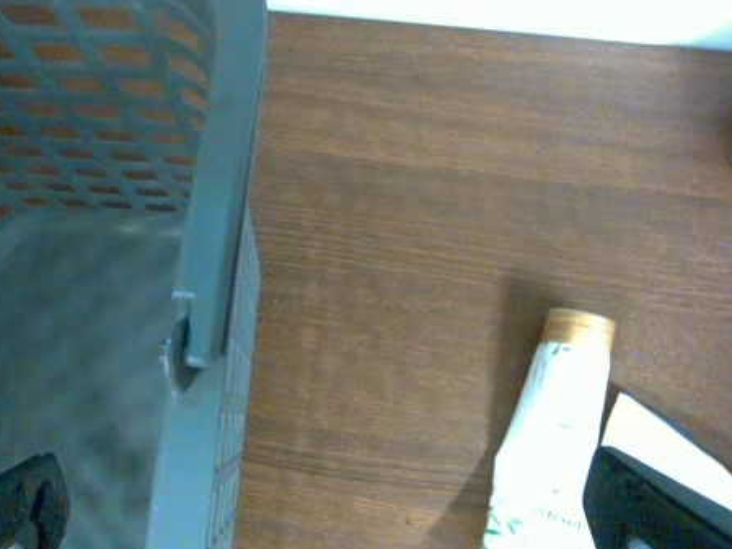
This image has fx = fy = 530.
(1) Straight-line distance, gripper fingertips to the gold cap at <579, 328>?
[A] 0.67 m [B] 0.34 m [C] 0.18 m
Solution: [B] 0.34 m
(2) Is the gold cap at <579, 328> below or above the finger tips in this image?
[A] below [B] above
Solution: [B] above
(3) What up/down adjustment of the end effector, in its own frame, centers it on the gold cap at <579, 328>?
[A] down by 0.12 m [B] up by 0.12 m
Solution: [A] down by 0.12 m
